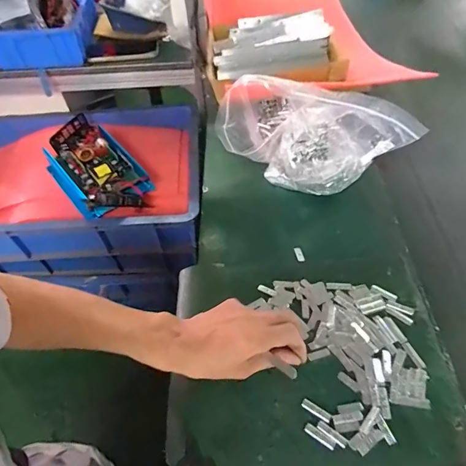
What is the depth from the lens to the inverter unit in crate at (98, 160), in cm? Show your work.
Edge pixels: (67, 122), (140, 207)
True span across the view: about 26.4 cm
Span in pixels = sqrt((140 - 67)^2 + (207 - 122)^2) = 112 px
Focal length: about 360 px
Depth = focal length * true span / span in pixels = 360 * 26.4 / 112 = 84.9 cm
